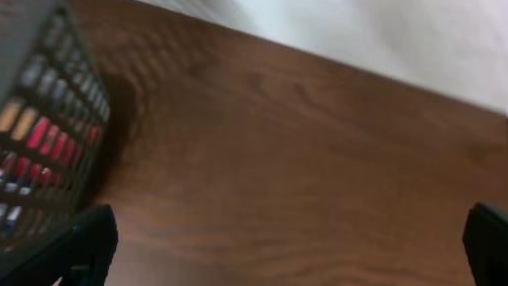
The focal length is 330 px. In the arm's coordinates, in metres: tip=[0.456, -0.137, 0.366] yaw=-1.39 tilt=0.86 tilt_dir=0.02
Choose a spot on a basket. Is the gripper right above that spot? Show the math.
Basket: pixel (39, 99)
Spot straight below the gripper: (241, 251)
Offset right in the picture ≈ -0.174 m
Offset up in the picture ≈ 0.105 m
Picture right, in the arm's axes = (cos(yaw), sin(yaw)) = (cos(-1.39), sin(-1.39)) = (0.180, -0.984)
Picture up, in the arm's axes = (-sin(yaw), cos(yaw)) = (0.984, 0.180)
Move = offset right · picture right + offset up · picture up = -0.174 · (0.180, -0.984) + 0.105 · (0.984, 0.180) = (0.072, 0.190) m
Goal = tip + move = (0.456, -0.137) + (0.072, 0.190) = (0.528, 0.053) m
Length of the move = √(0.072² + 0.190²) = 0.203 m
Lined up (within 0.02 m)? 0.203 ≥ 0.02, so no
